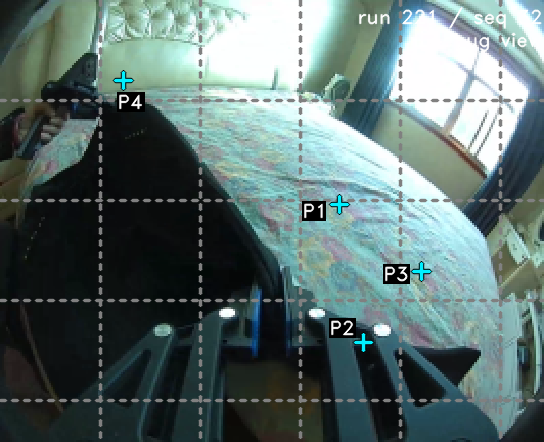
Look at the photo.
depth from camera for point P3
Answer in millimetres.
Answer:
about 407 millimetres
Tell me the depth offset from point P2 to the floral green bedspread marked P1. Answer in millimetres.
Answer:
about 429 millimetres
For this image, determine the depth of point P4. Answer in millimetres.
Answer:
about 657 millimetres
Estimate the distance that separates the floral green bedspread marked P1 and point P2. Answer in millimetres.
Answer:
about 456 millimetres
